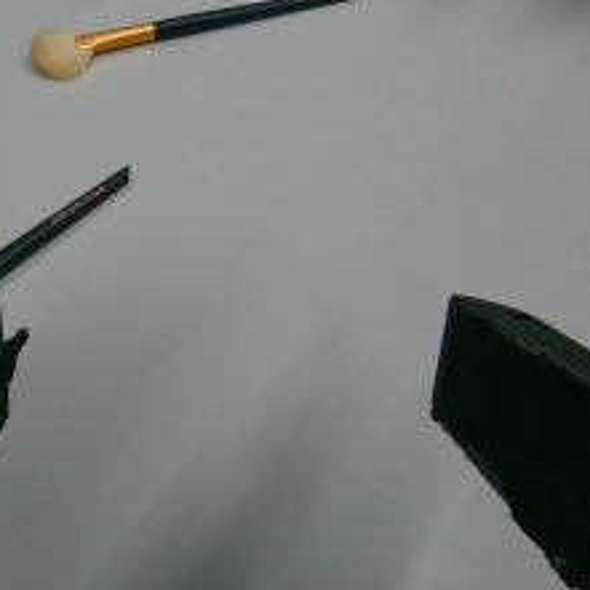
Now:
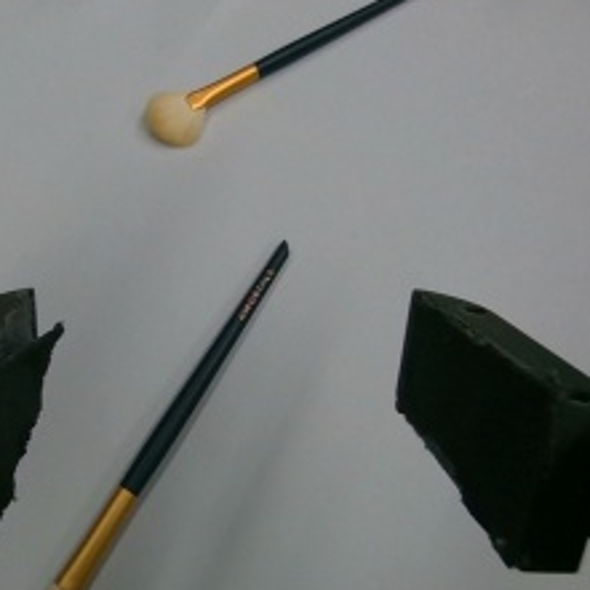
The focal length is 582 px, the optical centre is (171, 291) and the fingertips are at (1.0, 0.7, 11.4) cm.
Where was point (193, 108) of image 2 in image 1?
[81, 47]
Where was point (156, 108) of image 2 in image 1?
[42, 39]
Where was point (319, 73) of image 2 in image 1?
[218, 46]
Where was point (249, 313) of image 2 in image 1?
[66, 220]
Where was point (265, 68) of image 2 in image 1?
[163, 30]
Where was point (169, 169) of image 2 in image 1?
[44, 98]
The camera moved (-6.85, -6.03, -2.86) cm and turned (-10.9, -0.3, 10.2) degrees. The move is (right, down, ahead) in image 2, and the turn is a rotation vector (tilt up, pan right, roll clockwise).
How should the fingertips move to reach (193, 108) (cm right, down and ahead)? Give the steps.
Same point in image 1: (81, 47)
Lens distortion: small
Without the rotation = (81, 47) rotated by (10.9, 0.3, -10.2) degrees = (18, -73)
Shift in y = -73 - 108 = -181 px
Pixels from centre = -73 - 291 = -364 px
Depth = (focal length * move down - pixels from centre * move ahead) / shift = (582 * (-6.03) - (-364) * (-2.86)) / (-181) = (-3509.46 - 1041.04) / (-181) = -4550.5 / (-181) = 25.1 cm
Right of the camera = (x - centre x) * depth / focal length = (193 - 171) * 25.1 / 582 = 0.9 cm
Down from the camera = (y - centre y) * depth / focal length = (108 - 291) * 25.1 / 582 = -7.9 cm
Offset = (right, down, depth) - fingertips = (0.9, -7.9, 25.1) - (1.0, 0.7, 11.4) = (-0.1, -8.6, 13.7) cm
If I closed now, would that point be between the fingertips? no
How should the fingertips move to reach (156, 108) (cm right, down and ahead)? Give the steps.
Same point in image 1: (42, 39)
Lens distortion: small
Without the rotation = (42, 39) rotated by (10.9, 0.3, -10.2) degrees = (-26, -74)
Shift in x = -26 - 156 = -182 px
Pixels from centre = -26 - 171 = -197 px
Depth = (focal length * move right - pixels from centre * move ahead) / shift = (582 * (-6.85) - (-197) * (-2.86)) / (-182) = (-3986.7 - 563.42) / (-182) = -4550.12 / (-182) = 25.0 cm
Right of the camera = (x - centre x) * depth / focal length = (156 - 171) * 25.0 / 582 = -0.6 cm
Down from the camera = (y - centre y) * depth / focal length = (108 - 291) * 25.0 / 582 = -7.9 cm
Offset = (right, down, depth) - fingertips = (-0.6, -7.9, 25.0) - (1.0, 0.7, 11.4) = (-1.6, -8.6, 13.6) cm
If I closed now, would that point be between the fingertips? no
